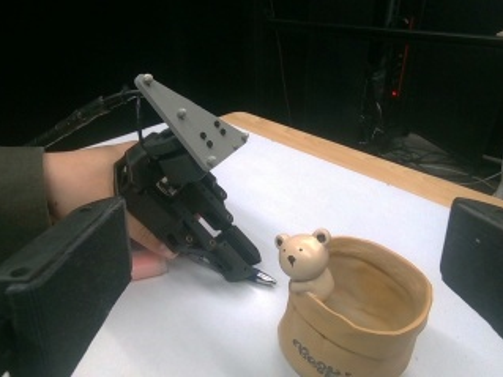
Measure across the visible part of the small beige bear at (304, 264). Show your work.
Actual span ≈ 3.1 cm
Endpoints: (302, 233), (306, 290)
Apparent span = sqrt((306 - 302)^2 + (290 - 233)^2) = 57 px
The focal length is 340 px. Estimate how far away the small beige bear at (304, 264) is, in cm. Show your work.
Distance from the camera = focal length * actual span / apparent span = 340 * 3.1 / 57 = 18.5 cm
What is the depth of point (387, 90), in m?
1.941
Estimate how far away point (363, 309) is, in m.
0.244
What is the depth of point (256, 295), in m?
0.285
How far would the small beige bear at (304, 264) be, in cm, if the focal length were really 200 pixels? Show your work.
Distance from the camera = focal length * actual span / apparent span = 200 * 3.1 / 57 = 10.9 cm
